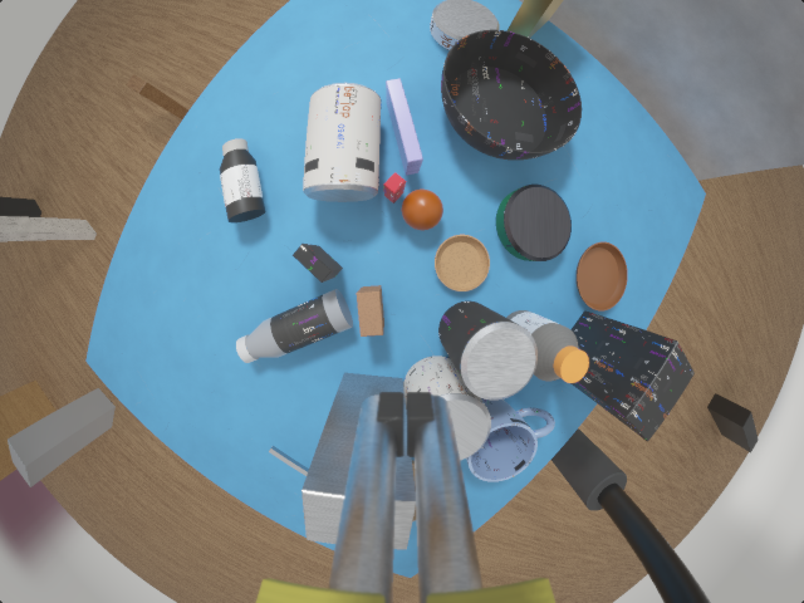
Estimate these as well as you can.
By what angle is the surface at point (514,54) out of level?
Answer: 78 degrees
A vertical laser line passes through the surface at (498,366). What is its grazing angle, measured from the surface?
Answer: 90 degrees
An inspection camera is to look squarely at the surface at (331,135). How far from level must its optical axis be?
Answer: 81 degrees
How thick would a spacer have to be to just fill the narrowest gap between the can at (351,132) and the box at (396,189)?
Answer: 5 mm
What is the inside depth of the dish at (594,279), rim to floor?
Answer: 12 mm
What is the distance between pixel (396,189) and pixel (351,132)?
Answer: 67 mm
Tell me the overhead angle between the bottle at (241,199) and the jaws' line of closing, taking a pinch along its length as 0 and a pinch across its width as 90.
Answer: 76 degrees
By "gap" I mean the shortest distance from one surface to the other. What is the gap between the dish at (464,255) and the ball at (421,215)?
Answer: 20 mm
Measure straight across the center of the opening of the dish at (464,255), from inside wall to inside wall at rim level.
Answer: 58 mm
